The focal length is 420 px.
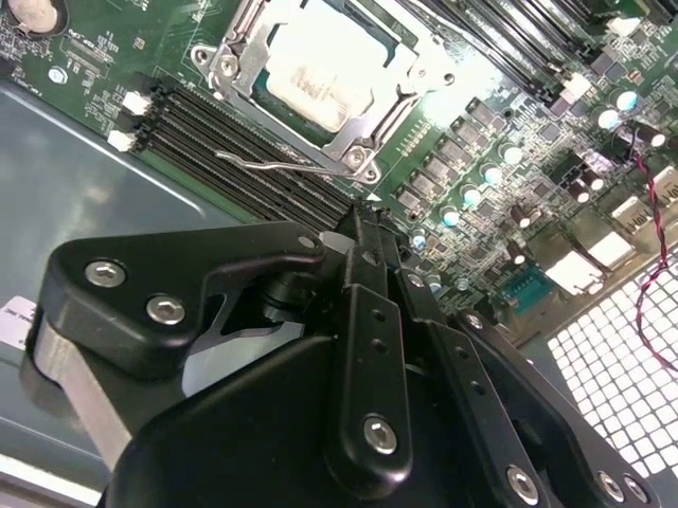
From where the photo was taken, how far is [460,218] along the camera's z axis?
0.716ft

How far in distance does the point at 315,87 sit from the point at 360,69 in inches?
0.82

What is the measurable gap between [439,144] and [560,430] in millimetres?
140

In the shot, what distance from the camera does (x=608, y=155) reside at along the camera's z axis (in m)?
0.189

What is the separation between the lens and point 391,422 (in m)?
0.066

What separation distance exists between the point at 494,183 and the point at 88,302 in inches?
7.40

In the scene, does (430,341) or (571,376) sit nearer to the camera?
(430,341)

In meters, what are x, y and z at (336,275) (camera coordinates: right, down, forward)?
(0.000, 0.006, 0.116)

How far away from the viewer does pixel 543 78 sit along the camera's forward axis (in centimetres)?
17.4

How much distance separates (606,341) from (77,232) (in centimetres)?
26.9

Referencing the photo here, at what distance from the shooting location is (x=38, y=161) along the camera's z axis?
0.206 meters

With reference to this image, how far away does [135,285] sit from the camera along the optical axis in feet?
0.234

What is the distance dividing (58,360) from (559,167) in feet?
0.686

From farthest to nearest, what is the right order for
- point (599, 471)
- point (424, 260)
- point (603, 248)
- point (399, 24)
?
point (424, 260) → point (603, 248) → point (399, 24) → point (599, 471)

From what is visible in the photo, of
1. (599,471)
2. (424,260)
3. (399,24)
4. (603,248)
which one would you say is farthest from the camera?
(424,260)

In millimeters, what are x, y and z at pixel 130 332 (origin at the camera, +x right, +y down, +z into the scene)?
(-32, 12, 64)

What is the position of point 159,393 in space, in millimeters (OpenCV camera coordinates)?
(-29, 23, 68)

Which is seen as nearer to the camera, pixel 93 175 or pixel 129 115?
pixel 129 115

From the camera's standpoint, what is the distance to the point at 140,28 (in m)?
0.180

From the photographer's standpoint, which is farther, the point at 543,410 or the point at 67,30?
the point at 67,30

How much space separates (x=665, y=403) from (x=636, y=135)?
11.6 centimetres

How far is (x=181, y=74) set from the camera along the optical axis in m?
0.189

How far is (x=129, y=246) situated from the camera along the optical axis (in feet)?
0.259
